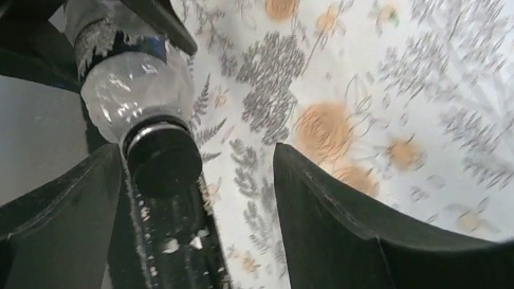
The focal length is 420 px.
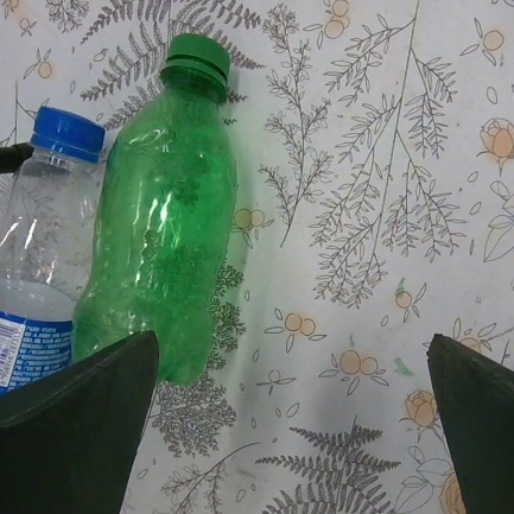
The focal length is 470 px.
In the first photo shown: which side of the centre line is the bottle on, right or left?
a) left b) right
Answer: a
